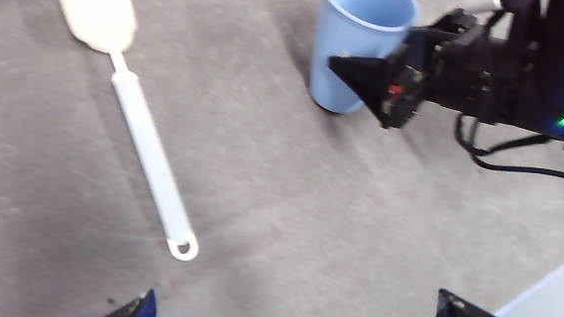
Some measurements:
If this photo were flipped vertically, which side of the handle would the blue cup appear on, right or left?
right
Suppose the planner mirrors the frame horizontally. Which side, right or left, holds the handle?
right
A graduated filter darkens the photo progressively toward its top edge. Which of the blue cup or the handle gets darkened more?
the blue cup
